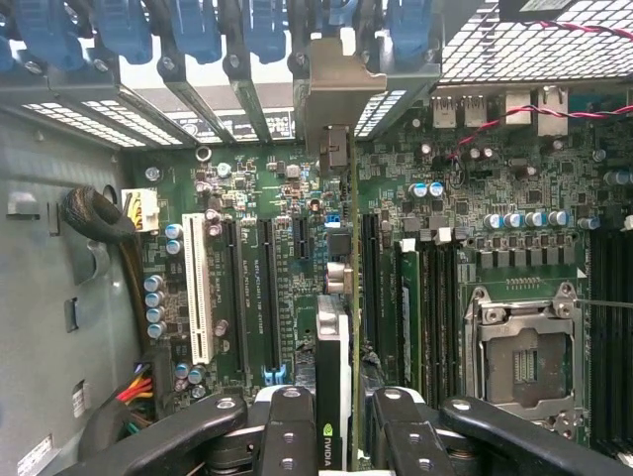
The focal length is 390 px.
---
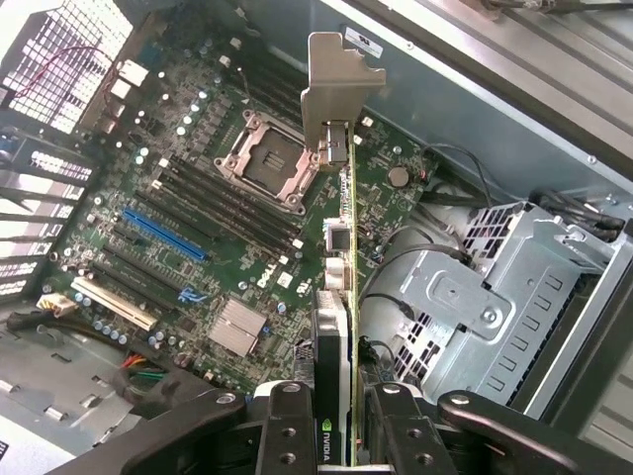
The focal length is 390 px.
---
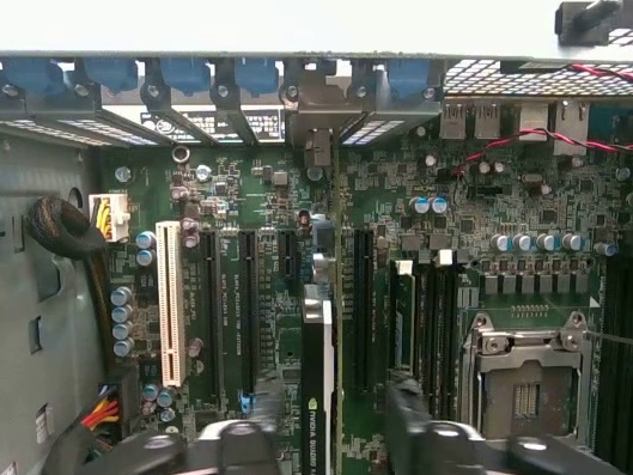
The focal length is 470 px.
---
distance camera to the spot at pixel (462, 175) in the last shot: 0.236 m
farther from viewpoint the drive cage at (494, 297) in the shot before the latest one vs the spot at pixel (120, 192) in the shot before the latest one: the spot at pixel (120, 192) in the shot before the latest one
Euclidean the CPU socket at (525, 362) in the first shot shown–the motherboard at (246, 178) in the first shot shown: 0.207 m
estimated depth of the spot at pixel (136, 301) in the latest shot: 0.251 m
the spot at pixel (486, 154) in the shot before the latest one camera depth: 0.329 m
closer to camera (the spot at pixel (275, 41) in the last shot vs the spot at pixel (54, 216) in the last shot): the spot at pixel (275, 41) in the last shot
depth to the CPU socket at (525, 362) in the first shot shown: 0.243 m
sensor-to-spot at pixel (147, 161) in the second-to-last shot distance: 0.380 m
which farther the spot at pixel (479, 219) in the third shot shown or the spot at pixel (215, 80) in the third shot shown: the spot at pixel (479, 219) in the third shot shown
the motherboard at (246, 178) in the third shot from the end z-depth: 0.231 m
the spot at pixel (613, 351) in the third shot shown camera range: 0.268 m
